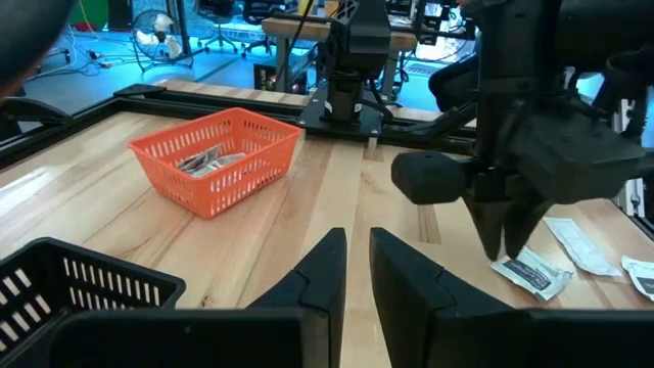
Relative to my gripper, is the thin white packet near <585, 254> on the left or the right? right
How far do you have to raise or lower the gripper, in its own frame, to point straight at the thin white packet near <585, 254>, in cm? down: 12.2 cm
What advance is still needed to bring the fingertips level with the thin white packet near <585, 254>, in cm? roughly 19.5 cm
